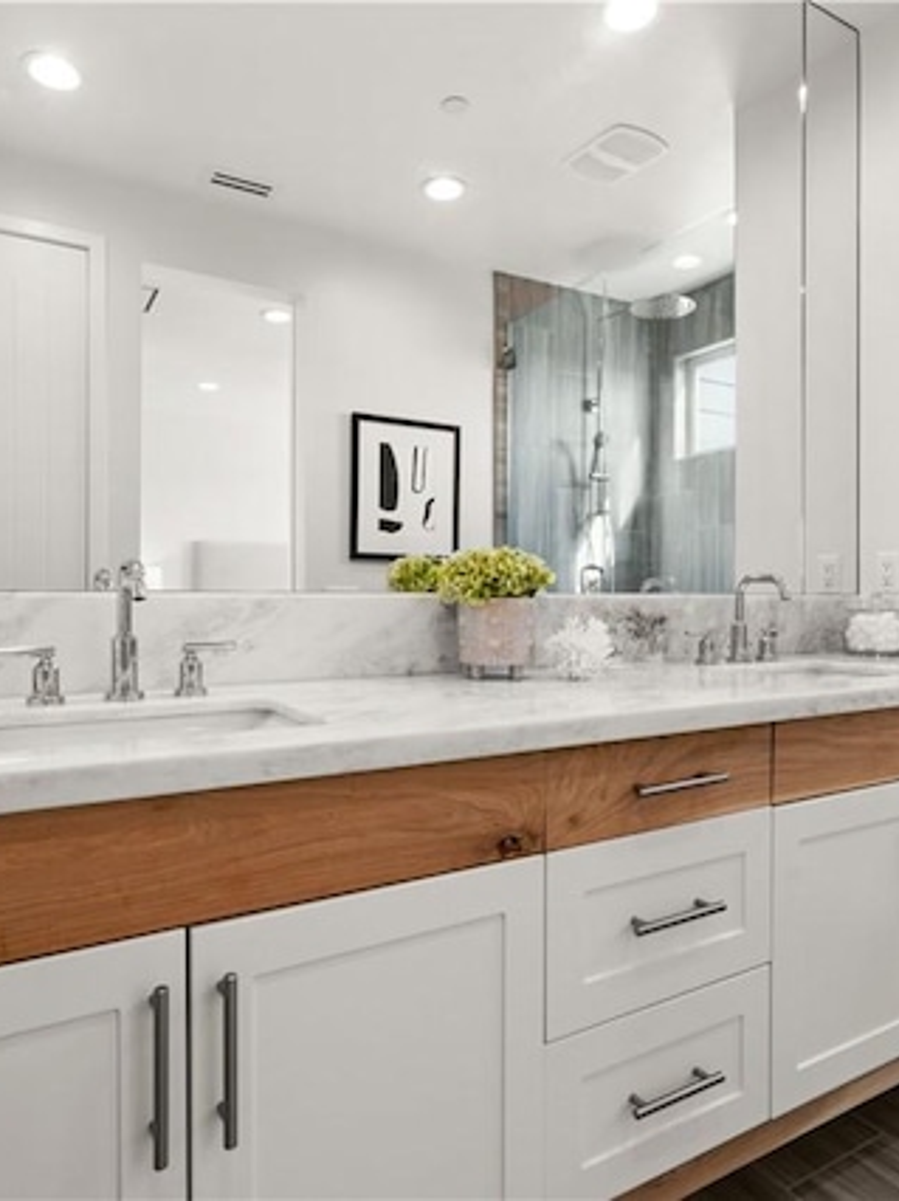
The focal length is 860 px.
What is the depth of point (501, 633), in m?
1.56
